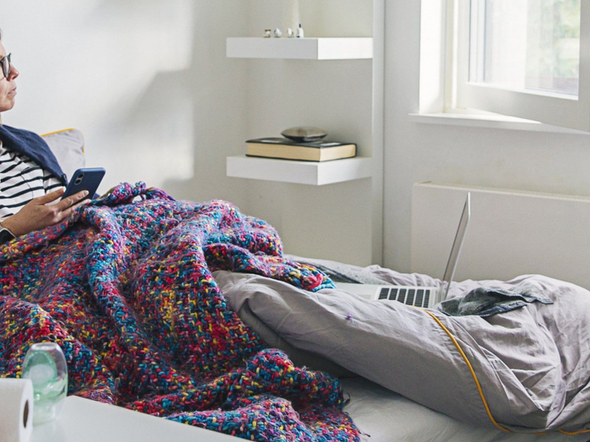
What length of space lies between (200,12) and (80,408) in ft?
7.32

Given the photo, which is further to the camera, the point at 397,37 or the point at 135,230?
the point at 397,37

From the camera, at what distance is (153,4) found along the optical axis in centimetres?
281

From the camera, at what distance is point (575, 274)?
7.66ft

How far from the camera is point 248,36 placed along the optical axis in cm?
317

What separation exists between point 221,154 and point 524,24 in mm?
1216

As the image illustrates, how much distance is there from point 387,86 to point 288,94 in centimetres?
39

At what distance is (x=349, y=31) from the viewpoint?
112 inches

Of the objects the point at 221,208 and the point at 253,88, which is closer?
the point at 221,208

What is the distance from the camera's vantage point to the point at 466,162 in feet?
8.69

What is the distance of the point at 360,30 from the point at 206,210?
1294 millimetres

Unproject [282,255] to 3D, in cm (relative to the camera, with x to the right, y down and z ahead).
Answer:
(-2, 7, 173)

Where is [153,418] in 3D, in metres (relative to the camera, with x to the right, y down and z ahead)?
(-0.15, 0.21, 0.91)

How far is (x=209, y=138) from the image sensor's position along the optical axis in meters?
3.06

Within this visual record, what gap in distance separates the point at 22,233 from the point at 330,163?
1.11 m

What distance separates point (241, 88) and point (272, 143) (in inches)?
17.2

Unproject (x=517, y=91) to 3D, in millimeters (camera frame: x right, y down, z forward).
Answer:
(604, -353, 2351)

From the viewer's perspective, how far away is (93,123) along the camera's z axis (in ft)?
8.66

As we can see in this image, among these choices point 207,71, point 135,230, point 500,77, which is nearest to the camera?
point 135,230

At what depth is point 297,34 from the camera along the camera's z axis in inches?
109

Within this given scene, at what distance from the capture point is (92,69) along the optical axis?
262 cm

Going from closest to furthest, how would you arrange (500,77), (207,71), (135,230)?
(135,230) → (500,77) → (207,71)

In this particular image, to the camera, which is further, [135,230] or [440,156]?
[440,156]
